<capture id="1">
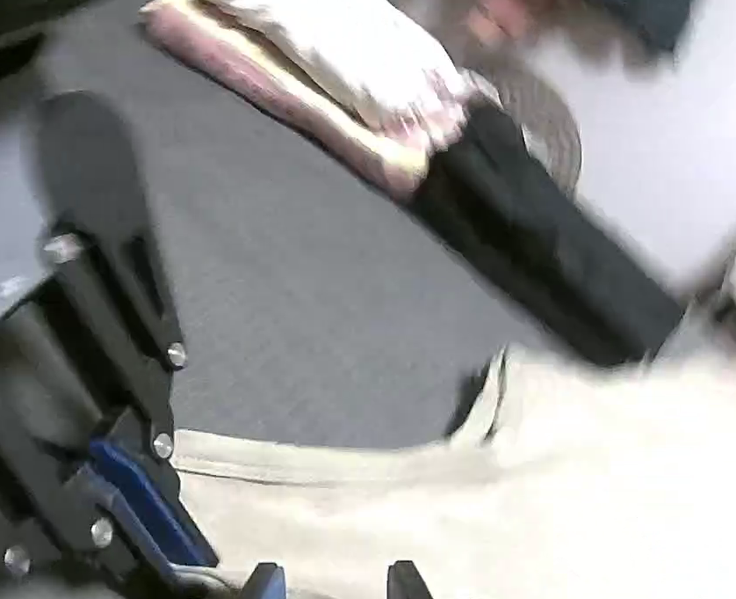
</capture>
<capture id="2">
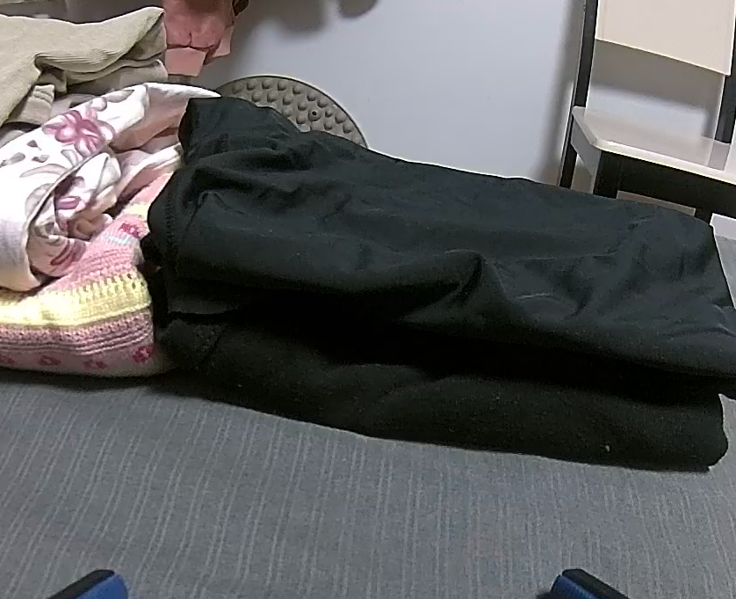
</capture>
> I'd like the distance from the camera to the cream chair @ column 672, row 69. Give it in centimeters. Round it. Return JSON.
{"estimate_cm": 128}
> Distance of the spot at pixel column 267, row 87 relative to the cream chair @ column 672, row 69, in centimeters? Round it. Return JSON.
{"estimate_cm": 90}
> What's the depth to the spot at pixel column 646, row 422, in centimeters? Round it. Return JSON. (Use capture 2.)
{"estimate_cm": 18}
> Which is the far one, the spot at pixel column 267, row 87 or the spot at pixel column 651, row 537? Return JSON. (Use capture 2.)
{"estimate": "spot at pixel column 267, row 87"}
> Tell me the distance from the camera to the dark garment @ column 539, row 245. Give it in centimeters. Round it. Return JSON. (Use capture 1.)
{"estimate_cm": 39}
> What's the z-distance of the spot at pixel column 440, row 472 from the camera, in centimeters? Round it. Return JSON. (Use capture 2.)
{"estimate_cm": 18}
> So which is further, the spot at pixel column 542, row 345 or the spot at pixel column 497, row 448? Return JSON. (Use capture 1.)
{"estimate": "spot at pixel column 542, row 345"}
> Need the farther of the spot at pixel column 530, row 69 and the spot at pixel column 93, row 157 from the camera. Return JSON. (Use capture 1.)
{"estimate": "spot at pixel column 530, row 69"}
